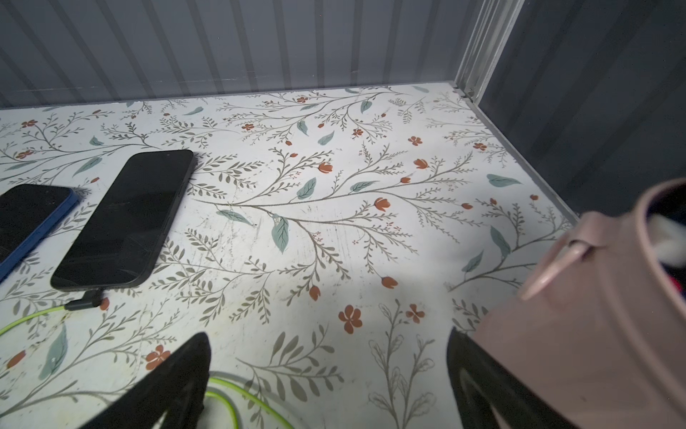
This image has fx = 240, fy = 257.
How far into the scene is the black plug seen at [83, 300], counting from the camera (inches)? Approximately 6.8 inches.
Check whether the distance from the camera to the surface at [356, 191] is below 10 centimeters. Nope
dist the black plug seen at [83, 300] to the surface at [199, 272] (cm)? Close to 7.6 centimeters.
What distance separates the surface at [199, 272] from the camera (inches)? 7.5 inches.
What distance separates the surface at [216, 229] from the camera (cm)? Its depth is about 21.6 centimeters.
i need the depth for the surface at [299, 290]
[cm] Maybe 18.2 centimeters.
